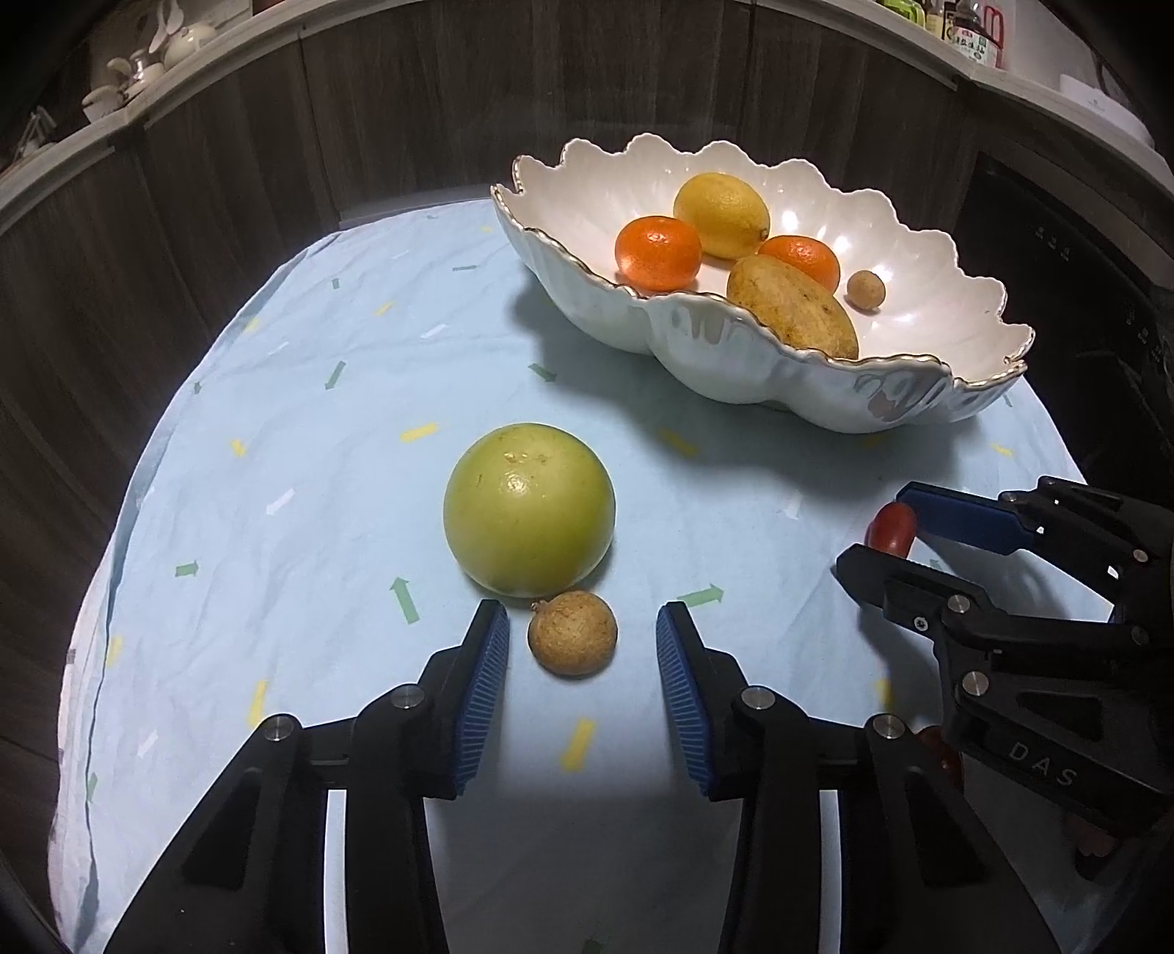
Tell me the distance from the viewpoint to the light blue cloth at pixel (287, 488).
A) 0.63 m
B) 0.07 m
C) 0.15 m
D) 0.31 m
=> C
Of the small brown round fruit at pixel (866, 289) and the large green round fruit at pixel (527, 498), which lies nearer to the camera?
A) the small brown round fruit
B) the large green round fruit
=> B
Does the small round brown longan at pixel (572, 630) have a width larger than 0.034 m?
A) Yes
B) No
=> B
The large green round fruit at pixel (527, 498) less wide than 0.07 m?
A) Yes
B) No
=> A
How much distance separates the camera from the small round brown longan at pixel (572, 630)?
A) 0.06 m
B) 0.03 m
C) 0.11 m
D) 0.19 m
=> C
